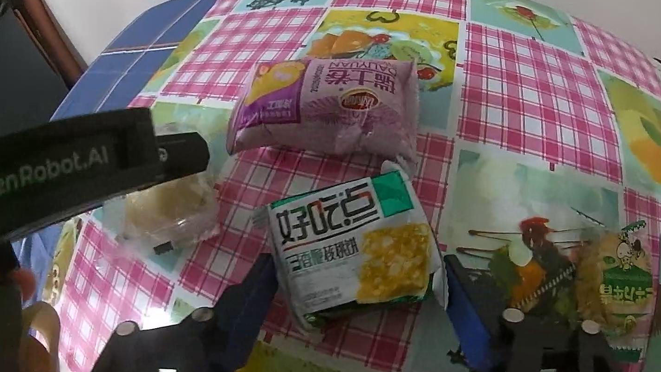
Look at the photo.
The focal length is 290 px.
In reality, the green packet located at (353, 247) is sixty millimetres wide.
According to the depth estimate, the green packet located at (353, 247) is one hundred two millimetres from the camera.
